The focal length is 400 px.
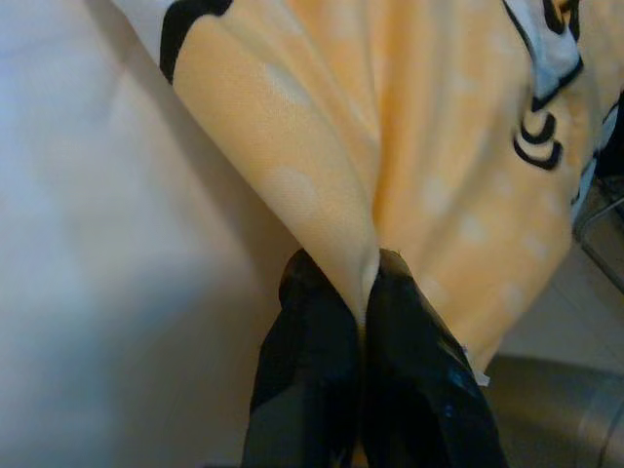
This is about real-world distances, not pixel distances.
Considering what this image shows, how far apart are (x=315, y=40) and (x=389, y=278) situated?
2.45 inches

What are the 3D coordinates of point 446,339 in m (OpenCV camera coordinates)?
(0.021, 0.017, 0.064)

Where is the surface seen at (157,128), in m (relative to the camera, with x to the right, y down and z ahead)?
(-0.042, -0.028, 0.104)

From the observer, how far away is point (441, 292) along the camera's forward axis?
110mm

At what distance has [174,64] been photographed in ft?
0.239

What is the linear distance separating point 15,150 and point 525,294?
14.9cm

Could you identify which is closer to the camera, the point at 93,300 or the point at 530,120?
the point at 93,300

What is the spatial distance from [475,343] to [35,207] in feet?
0.390

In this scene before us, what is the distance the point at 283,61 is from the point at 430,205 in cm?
5.5

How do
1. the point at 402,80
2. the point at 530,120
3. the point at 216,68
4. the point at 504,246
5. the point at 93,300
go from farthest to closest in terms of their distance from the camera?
the point at 530,120 → the point at 504,246 → the point at 402,80 → the point at 93,300 → the point at 216,68

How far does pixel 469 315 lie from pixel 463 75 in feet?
0.252

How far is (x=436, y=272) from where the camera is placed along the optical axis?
4.36 inches

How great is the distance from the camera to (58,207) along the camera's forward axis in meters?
0.091

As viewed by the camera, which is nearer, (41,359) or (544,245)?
(41,359)

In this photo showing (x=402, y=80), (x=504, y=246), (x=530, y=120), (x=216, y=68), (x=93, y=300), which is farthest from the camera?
(x=530, y=120)

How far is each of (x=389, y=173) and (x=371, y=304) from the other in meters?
0.046

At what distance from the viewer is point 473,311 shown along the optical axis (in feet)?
0.381

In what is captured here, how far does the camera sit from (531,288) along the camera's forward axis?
0.442 feet

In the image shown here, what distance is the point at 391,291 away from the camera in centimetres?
6.8

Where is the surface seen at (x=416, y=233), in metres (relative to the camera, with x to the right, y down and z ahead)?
(0.026, 0.000, 0.105)

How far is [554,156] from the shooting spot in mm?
165

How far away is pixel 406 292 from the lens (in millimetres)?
68

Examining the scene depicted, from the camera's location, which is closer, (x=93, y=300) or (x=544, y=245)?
(x=93, y=300)
